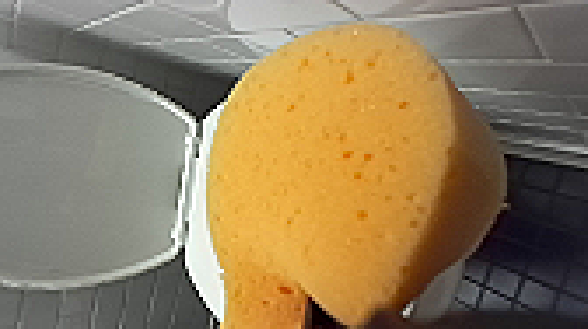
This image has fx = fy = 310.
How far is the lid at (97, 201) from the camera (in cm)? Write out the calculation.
Real size ~ 35.2 cm
Edges: (97, 75), (97, 281)
Size in the image = 281 - 75 = 206 px
Depth = focal length * real size / size in the image = 310 * 35.2 / 206 = 53.0 cm
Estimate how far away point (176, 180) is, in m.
0.594
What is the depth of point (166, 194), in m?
0.586
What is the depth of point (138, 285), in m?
0.902
